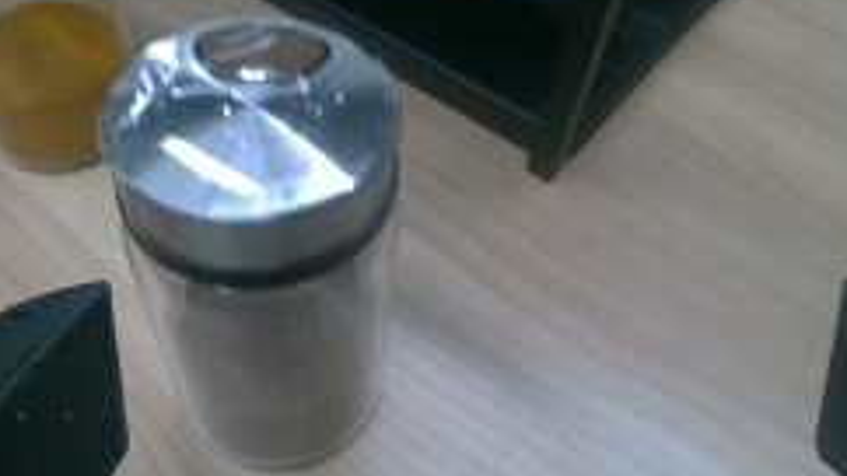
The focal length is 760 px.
What's the minimum gripper opening that fits around the jar at pixel (257, 246)?

Around 5 centimeters across.

